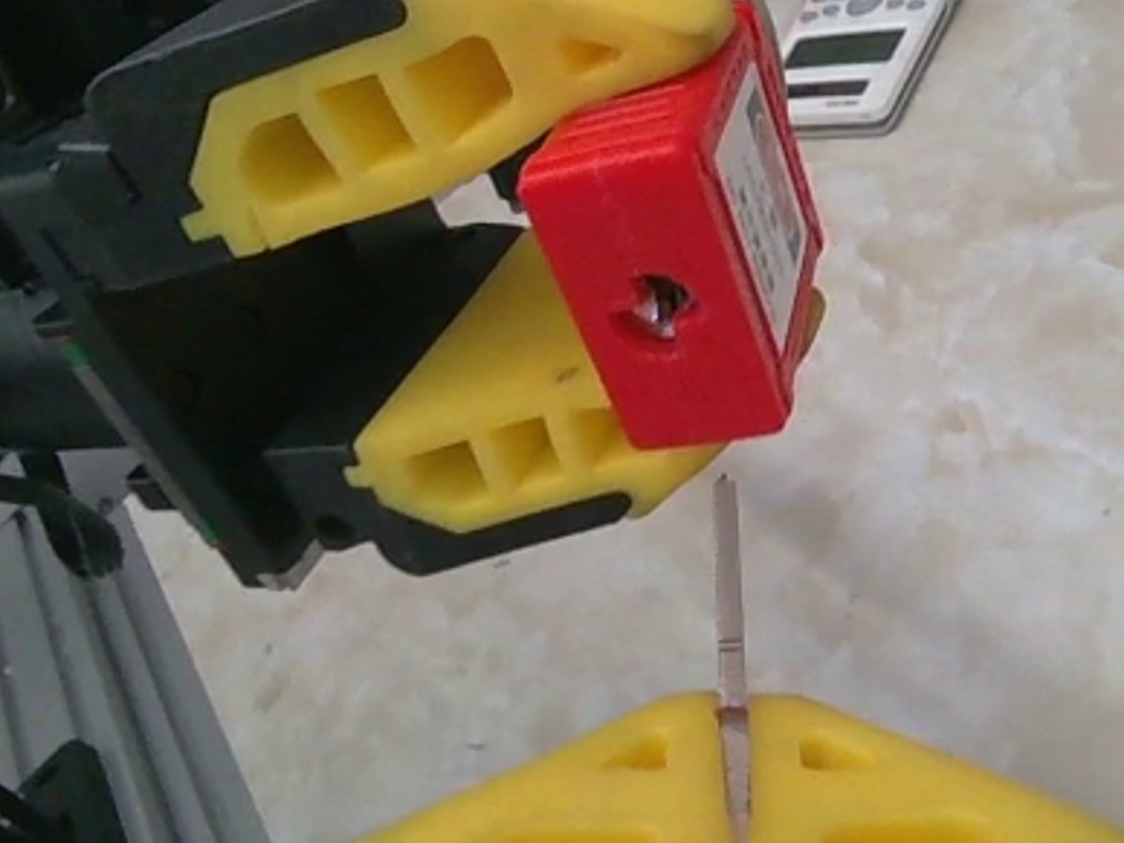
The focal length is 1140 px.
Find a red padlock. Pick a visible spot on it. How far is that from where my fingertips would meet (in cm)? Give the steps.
Where the fingertips would meet: pixel (726, 758), depth ≈ 9.3 cm
Red padlock: pixel (676, 273), depth ≈ 12.2 cm
Forward = object depth - fingertip depth = 12.2 - 9.3 = 2.9 cm
Right of the fingertips ≈ -0.5 cm
Down from the fingertips ≈ -4.1 cm
Straight-line distance = √(forward² + right² + down²) = √(2.9² + (-0.5)² + (-4.1)²) = 5.0 cm
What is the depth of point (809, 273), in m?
0.149
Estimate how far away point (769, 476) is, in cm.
39.8
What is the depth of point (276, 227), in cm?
13.6
